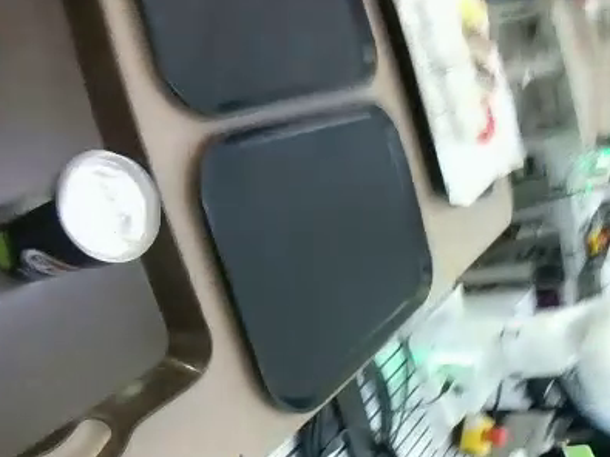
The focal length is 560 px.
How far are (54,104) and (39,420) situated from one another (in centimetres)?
20.6

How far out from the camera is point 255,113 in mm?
507

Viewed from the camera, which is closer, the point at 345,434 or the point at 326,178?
the point at 326,178

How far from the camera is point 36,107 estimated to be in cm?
34.1

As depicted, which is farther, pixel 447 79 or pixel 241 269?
pixel 447 79

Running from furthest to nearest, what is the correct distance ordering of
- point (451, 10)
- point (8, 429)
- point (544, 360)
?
1. point (544, 360)
2. point (451, 10)
3. point (8, 429)

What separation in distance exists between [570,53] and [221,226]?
6.756 feet

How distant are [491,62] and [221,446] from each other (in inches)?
29.61

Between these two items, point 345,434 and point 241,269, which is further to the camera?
point 345,434

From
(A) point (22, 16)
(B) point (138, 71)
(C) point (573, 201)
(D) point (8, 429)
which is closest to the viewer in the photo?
(D) point (8, 429)

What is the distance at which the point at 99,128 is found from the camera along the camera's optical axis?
0.377 metres

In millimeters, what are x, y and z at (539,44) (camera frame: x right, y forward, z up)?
(969, 2149, 806)

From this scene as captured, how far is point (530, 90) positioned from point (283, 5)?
80.55 inches

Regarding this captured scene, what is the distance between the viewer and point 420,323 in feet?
3.267

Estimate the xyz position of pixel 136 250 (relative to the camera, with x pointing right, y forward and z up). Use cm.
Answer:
(-7.9, 25.6, -0.9)

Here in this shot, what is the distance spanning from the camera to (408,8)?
2.244 feet

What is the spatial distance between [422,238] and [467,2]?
41.9 centimetres

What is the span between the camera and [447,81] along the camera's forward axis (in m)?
0.740

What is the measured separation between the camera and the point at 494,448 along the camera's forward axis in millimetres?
1227

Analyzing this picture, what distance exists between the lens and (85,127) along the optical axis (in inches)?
14.55

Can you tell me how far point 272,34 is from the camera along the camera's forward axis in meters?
0.537

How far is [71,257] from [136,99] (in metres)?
0.196

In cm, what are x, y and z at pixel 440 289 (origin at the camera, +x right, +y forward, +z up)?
(18.4, 74.3, -8.2)
